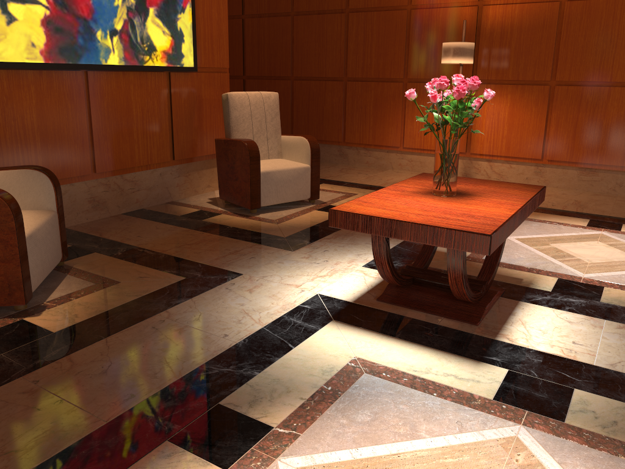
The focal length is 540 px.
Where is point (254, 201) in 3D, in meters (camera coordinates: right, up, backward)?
(-0.47, 0.09, -4.41)

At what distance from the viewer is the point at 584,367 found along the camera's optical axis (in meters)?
2.16

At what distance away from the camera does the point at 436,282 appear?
2.79 m

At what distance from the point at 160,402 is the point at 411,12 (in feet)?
17.6

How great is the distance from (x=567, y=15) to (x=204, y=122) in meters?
3.66

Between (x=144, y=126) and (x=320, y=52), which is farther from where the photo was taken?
(x=320, y=52)

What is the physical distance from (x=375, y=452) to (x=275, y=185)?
3.05m

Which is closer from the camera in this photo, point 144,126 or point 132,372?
point 132,372

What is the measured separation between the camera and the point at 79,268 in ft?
10.4

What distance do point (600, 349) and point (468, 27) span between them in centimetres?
436

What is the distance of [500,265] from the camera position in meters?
3.31

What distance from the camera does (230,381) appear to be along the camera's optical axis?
79.8 inches

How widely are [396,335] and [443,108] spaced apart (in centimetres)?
112

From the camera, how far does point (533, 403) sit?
1913mm

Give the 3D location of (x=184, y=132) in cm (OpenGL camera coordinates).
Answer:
(-114, 72, -481)

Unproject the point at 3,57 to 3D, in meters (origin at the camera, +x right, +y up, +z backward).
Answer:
(-1.91, 0.97, -3.36)

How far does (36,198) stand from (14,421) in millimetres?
1572

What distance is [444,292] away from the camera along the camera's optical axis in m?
2.77

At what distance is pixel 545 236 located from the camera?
12.9 ft

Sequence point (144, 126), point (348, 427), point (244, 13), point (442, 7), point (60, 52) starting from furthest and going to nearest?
1. point (244, 13)
2. point (442, 7)
3. point (144, 126)
4. point (60, 52)
5. point (348, 427)

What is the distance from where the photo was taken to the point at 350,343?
7.63 feet

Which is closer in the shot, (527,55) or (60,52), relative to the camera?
(60,52)

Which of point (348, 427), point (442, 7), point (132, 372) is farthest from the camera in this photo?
point (442, 7)
